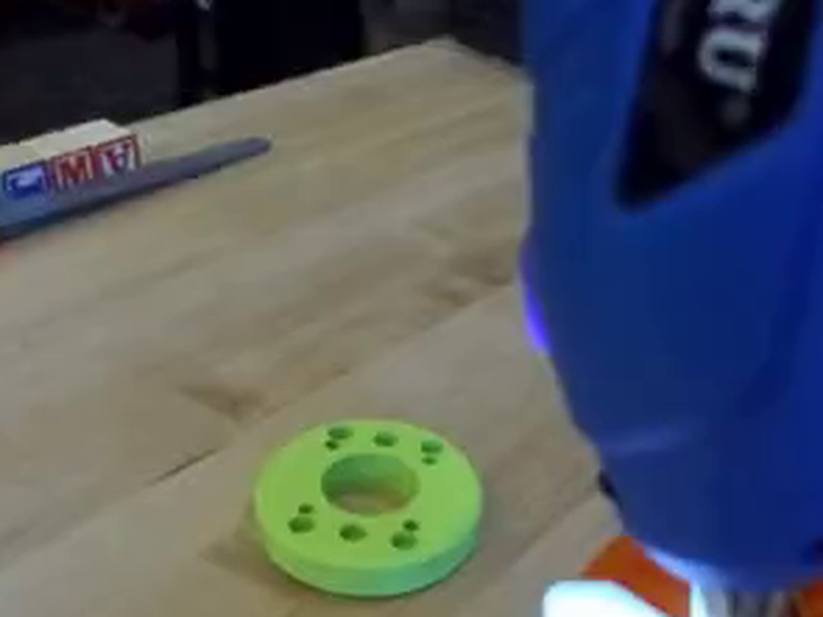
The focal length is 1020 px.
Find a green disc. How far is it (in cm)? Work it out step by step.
Position in the image: (372, 501)
Edges: (255, 508), (481, 508)
Span in the image = 481 - 255 = 226 px
True span: about 8.6 cm
Depth = focal length * true span / span in the image = 1020 * 8.6 / 226 = 38.8 cm
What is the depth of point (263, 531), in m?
0.379
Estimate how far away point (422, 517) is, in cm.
38.6
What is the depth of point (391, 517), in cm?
38.3
